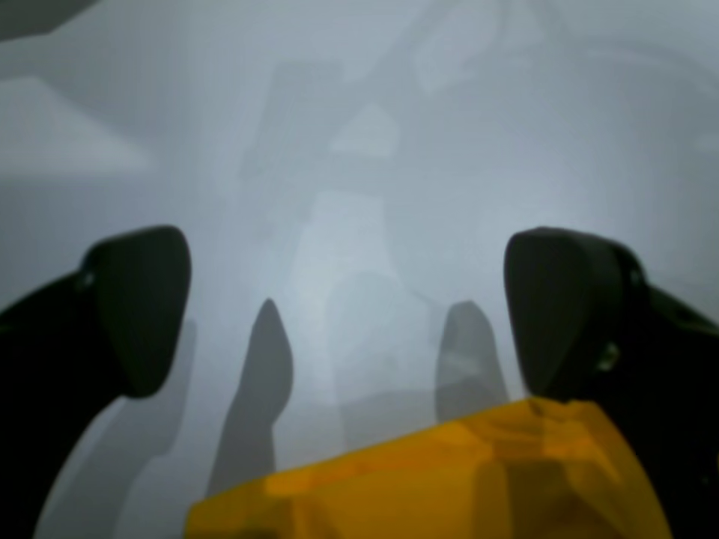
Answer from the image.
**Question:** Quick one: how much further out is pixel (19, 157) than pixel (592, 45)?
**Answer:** 36 mm

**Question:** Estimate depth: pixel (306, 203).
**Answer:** 163 mm

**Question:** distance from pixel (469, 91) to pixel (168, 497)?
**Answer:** 188 mm

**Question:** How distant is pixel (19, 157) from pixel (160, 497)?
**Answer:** 176 mm

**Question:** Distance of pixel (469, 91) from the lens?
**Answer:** 164 mm

